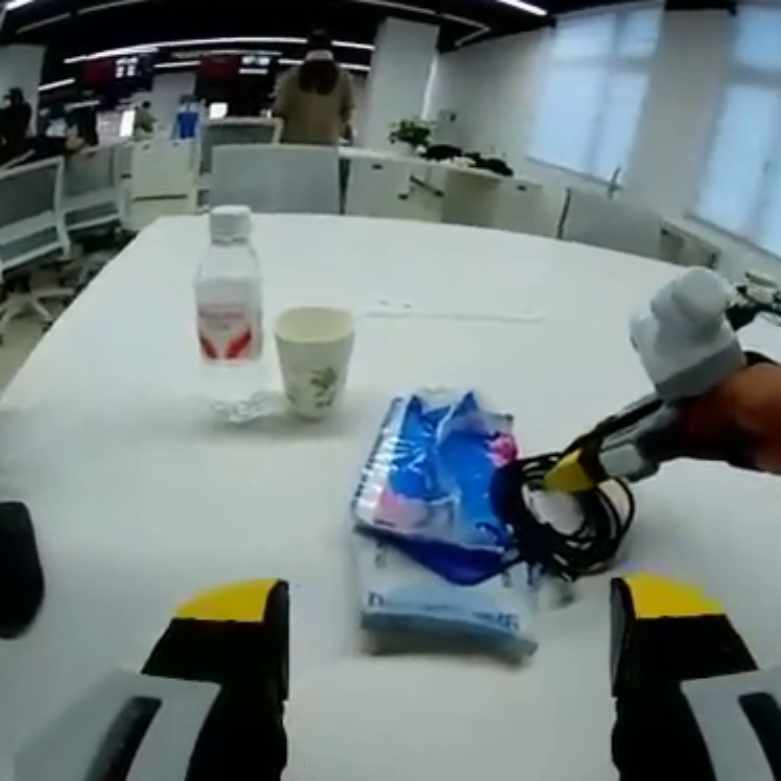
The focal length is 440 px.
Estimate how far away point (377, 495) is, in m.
0.283
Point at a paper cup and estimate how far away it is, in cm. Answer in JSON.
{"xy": [319, 377], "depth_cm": 34.5}
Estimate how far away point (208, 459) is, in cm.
30.4
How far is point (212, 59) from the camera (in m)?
2.156
